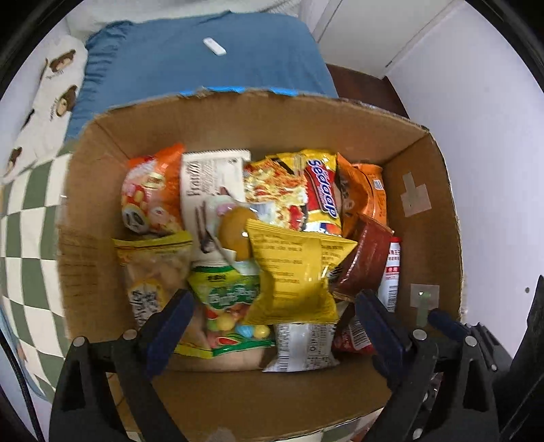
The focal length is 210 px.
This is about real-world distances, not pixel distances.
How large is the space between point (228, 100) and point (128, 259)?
6.13 inches

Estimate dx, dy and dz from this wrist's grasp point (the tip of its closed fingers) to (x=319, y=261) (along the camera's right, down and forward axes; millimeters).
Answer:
(30, -14, 5)

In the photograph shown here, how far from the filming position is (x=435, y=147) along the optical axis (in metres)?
0.156

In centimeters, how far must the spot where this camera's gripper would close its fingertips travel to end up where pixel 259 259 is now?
2.2

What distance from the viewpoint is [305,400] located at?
0.129 metres

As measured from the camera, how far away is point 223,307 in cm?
16.4

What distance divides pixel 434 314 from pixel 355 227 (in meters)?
0.124

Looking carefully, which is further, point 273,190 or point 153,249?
point 273,190

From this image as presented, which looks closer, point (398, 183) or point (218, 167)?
point (218, 167)

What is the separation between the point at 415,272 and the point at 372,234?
3.24 inches

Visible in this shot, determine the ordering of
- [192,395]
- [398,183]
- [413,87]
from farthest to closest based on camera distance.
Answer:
[413,87]
[398,183]
[192,395]

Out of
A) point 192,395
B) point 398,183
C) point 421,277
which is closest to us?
point 192,395

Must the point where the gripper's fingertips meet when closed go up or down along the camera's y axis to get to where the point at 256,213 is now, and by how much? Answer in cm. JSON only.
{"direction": "up", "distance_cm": 4.9}

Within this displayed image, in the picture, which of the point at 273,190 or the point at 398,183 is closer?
the point at 273,190

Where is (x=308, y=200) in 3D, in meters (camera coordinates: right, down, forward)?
(0.031, -0.028, 0.187)

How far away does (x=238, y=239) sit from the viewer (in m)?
0.155

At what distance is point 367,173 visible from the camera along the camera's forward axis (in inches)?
8.95

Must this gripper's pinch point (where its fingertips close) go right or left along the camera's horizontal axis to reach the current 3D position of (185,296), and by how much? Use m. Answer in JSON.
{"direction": "left", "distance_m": 0.046}

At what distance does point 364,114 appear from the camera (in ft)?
0.484

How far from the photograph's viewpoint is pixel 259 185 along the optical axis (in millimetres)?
191

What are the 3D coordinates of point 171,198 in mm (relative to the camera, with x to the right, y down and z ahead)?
(-90, -28, 167)

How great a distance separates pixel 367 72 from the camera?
1.409 meters

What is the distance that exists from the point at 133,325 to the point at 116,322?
3.0 centimetres

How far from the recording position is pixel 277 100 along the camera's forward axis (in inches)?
5.21

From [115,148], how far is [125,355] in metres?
0.177

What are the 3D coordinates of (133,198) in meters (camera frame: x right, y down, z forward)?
(-0.120, -0.028, 0.147)

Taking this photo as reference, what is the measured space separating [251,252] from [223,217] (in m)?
0.036
